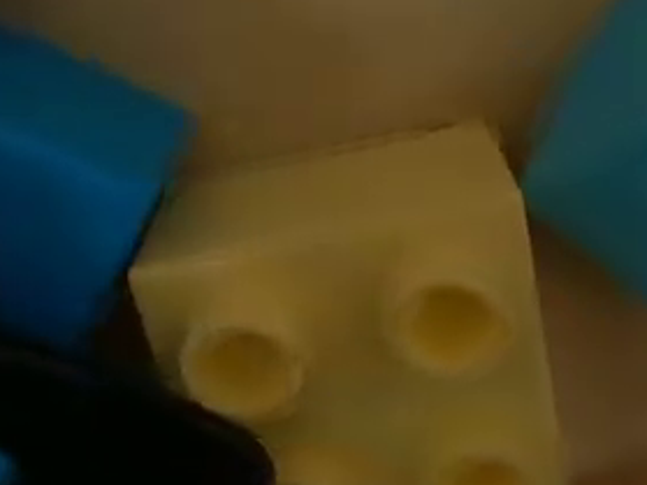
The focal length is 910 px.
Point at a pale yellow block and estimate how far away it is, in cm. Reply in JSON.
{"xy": [339, 300], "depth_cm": 7.1}
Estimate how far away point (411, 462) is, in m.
0.077
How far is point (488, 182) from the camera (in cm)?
7.6
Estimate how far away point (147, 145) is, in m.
0.073
